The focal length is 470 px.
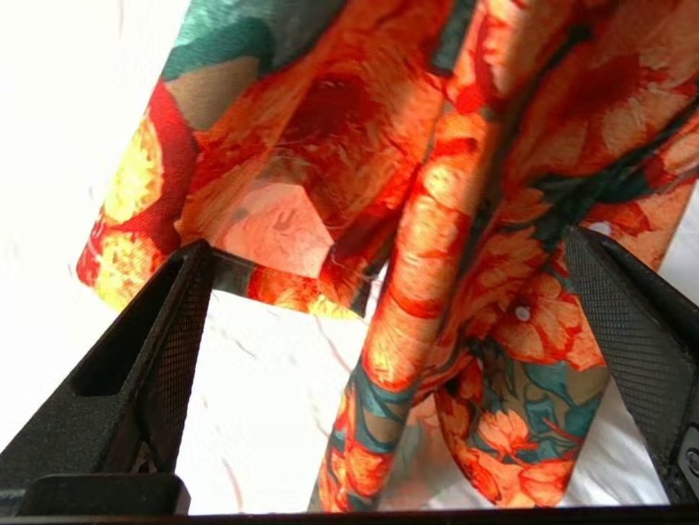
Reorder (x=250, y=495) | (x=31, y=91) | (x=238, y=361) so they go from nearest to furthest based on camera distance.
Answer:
1. (x=250, y=495)
2. (x=238, y=361)
3. (x=31, y=91)

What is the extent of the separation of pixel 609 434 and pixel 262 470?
0.454m

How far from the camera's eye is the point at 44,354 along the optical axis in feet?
2.024

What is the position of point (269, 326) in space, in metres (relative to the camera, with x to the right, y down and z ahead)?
(-0.119, 0.093, 0.680)

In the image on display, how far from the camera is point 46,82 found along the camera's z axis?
813 millimetres

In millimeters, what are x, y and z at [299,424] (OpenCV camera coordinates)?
(-65, 208, 596)

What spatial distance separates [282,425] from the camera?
0.593 metres

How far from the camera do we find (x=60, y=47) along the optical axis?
2.569ft

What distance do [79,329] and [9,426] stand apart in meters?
0.143

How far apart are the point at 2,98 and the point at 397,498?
94.3cm

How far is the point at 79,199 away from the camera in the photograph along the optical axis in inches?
31.09

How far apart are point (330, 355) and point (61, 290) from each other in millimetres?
407

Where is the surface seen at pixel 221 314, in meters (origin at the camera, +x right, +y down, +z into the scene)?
(-0.189, 0.076, 0.684)

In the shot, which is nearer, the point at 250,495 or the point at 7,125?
the point at 250,495

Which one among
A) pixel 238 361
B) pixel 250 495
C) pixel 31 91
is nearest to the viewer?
pixel 250 495

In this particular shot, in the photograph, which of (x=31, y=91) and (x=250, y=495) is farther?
(x=31, y=91)

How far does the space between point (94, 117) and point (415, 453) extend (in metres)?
0.782

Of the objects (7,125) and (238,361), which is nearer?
(238,361)

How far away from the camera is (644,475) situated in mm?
586

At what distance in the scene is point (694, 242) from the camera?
1.068 m

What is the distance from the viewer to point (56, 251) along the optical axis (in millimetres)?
721

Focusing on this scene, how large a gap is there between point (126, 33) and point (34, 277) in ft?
1.424

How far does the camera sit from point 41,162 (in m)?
0.832
